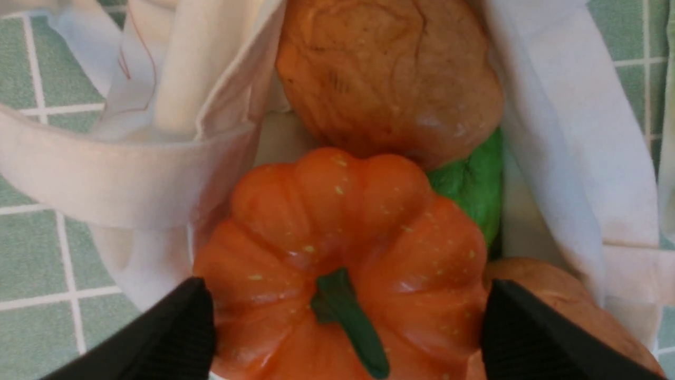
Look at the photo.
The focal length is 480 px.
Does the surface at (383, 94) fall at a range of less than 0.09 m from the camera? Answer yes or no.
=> no
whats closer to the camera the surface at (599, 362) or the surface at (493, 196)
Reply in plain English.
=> The surface at (599, 362).
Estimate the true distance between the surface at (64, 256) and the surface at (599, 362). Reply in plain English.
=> That's roughly 0.200 m.
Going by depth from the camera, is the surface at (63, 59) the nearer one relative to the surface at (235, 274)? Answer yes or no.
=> no
